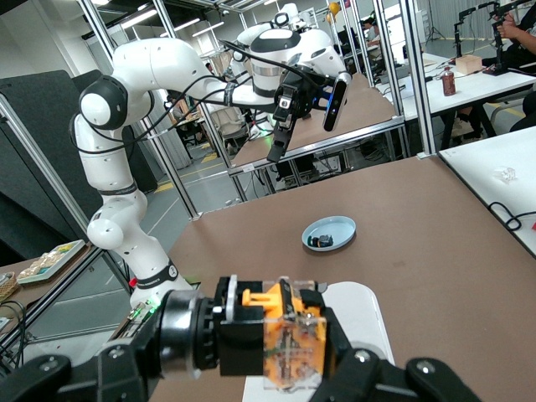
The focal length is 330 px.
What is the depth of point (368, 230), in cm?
105.0
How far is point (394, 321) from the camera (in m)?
0.719
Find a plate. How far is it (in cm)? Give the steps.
Location: (339, 228)
Edges: (303, 240), (355, 227)
Size in the image = √((355 - 303)² + (240 - 227)²) = 54 px
Real size ≈ 17.7 cm
Depth = focal length × real size / size in the image = 330 × 17.7 / 54 = 108.2 cm
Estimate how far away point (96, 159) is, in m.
0.774
